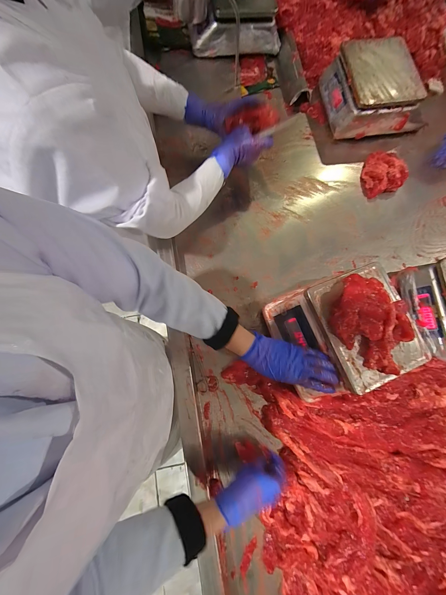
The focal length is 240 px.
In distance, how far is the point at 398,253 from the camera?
2.139ft

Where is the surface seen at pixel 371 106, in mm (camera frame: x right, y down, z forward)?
(398, -511, 638)

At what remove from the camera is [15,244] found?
0.583ft

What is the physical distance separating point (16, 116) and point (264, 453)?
65.9 cm

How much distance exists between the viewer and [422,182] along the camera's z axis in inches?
27.77

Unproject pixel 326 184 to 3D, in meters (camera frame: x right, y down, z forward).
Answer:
(0.299, -0.325, 0.690)

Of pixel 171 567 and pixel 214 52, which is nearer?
pixel 171 567

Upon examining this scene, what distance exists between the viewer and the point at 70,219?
256 millimetres

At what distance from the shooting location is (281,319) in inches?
20.39

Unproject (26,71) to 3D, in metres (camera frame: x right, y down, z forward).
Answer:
(-0.208, -0.239, 0.253)

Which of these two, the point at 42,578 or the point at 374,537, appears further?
the point at 374,537

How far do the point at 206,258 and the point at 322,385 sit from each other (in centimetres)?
39.1

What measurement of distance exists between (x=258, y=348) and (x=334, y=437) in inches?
10.56

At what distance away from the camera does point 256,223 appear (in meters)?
0.65

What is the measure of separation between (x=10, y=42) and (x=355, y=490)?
2.756ft

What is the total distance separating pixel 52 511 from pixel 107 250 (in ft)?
0.79

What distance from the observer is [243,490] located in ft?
1.28

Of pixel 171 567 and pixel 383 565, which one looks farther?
pixel 383 565

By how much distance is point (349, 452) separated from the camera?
0.51 m

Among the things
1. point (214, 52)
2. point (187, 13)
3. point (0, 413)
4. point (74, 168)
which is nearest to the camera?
point (0, 413)

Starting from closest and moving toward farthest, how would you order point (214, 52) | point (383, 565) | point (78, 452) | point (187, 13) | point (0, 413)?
1. point (0, 413)
2. point (78, 452)
3. point (383, 565)
4. point (187, 13)
5. point (214, 52)

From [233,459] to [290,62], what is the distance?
3.558ft

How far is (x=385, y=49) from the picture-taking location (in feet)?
2.17
